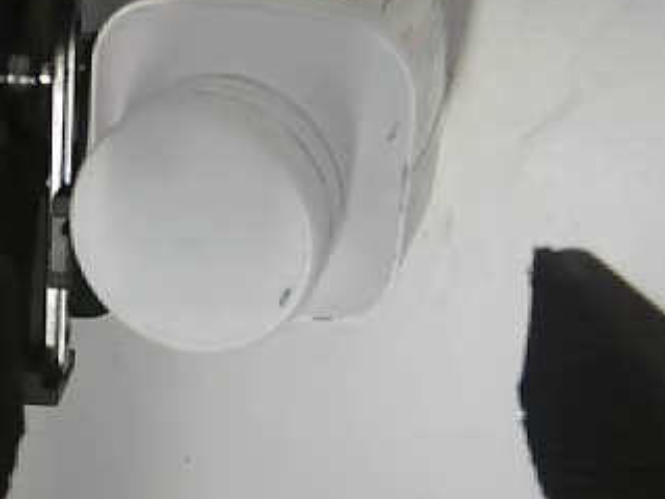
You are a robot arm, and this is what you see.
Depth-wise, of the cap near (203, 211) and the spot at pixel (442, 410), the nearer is the cap near (203, 211).
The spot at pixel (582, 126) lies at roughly 26 cm from the camera.
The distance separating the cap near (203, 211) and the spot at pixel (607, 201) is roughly 14 cm.
